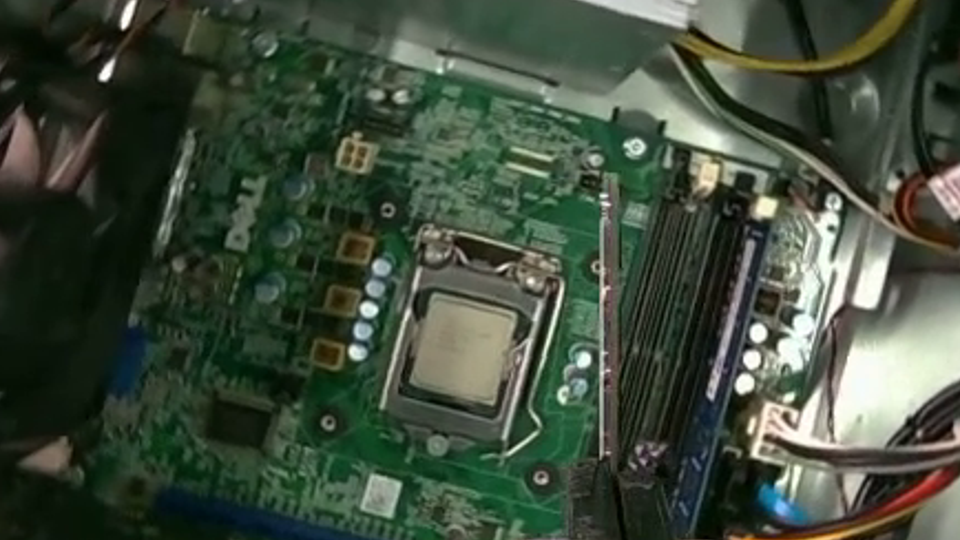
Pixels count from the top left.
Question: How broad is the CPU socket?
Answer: The width of the CPU socket is 4.8 cm.

